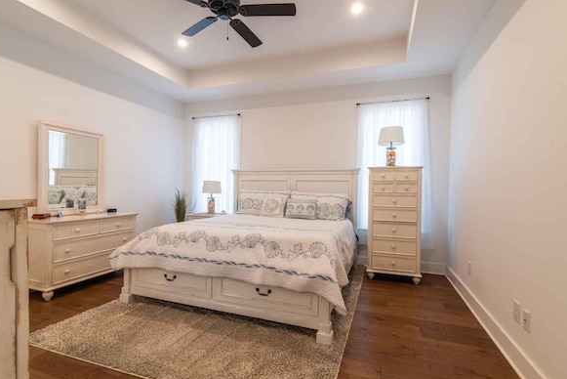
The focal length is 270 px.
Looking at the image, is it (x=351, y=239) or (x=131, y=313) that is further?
(x=351, y=239)

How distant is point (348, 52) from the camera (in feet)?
11.5

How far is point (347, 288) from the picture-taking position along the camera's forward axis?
2.96 meters

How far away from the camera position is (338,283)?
77.1 inches

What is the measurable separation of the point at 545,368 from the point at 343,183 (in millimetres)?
2711

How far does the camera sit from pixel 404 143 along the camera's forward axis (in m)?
3.55

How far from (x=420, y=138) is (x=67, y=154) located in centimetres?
433

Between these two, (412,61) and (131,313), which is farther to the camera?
(412,61)

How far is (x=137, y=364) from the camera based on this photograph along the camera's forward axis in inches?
65.2

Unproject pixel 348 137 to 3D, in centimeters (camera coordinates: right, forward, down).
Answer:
(95, 400, -76)

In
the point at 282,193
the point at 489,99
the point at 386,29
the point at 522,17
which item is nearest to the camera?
the point at 522,17

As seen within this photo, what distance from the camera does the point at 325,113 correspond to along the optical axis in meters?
4.13

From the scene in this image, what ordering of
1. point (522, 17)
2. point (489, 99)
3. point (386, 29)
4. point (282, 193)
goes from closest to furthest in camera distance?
point (522, 17) → point (489, 99) → point (386, 29) → point (282, 193)

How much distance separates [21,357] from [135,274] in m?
2.04

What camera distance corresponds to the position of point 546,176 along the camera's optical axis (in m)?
1.49

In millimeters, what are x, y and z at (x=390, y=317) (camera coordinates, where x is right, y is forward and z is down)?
(911, 2326, 1091)

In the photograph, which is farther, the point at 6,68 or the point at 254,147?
the point at 254,147

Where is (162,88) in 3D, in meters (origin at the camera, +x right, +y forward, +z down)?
(-1.87, 4.26, -1.56)

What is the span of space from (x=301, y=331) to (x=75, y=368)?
1.44 meters

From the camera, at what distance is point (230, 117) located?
184 inches

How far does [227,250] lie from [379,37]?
298cm

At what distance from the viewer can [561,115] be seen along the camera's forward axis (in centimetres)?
139

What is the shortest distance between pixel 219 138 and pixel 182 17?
205cm
